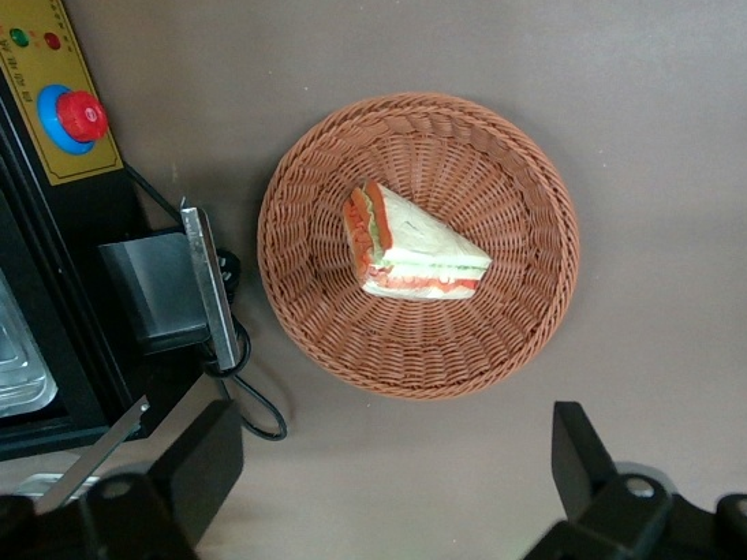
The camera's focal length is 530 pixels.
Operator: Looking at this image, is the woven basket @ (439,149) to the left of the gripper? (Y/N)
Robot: N.
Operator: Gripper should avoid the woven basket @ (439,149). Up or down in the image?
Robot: Down.
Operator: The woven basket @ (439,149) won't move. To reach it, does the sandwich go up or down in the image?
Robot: Up.
